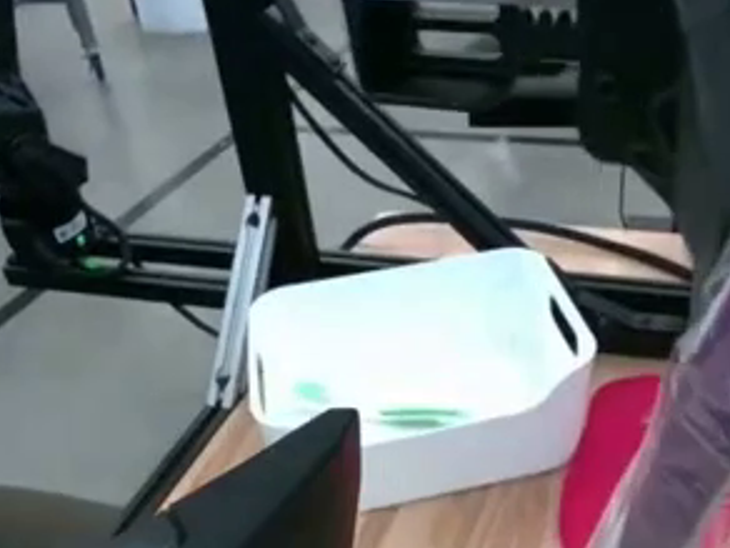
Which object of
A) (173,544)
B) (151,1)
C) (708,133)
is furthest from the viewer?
(151,1)

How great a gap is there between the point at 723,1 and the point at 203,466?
47.9 centimetres

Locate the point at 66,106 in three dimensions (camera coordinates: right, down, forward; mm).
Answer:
(-1275, -723, 3763)

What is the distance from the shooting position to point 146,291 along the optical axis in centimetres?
71.9

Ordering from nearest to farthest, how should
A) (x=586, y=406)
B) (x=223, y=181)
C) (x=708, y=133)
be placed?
(x=708, y=133)
(x=586, y=406)
(x=223, y=181)

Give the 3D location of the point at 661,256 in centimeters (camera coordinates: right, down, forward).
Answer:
(24.6, -1.5, 64.9)

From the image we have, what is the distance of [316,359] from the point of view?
1.785 ft

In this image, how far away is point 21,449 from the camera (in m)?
1.88

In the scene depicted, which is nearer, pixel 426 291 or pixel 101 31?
pixel 426 291

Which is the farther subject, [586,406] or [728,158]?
[586,406]

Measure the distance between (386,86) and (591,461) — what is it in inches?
13.84

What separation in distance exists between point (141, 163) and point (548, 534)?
2.89 meters

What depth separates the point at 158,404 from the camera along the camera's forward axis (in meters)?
1.94

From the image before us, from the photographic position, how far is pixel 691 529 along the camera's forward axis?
80 millimetres

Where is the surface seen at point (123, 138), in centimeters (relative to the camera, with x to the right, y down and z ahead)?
(-92.5, -52.5, 335.9)

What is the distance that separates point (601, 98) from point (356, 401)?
0.42 meters

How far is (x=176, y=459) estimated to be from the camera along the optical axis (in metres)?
0.54

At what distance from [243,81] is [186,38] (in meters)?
4.08

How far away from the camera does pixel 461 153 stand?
2.83 meters

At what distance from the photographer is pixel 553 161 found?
8.750 feet

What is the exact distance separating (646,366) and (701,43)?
0.48 m

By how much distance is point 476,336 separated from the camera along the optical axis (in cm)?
55.4

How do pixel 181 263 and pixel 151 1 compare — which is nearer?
pixel 181 263
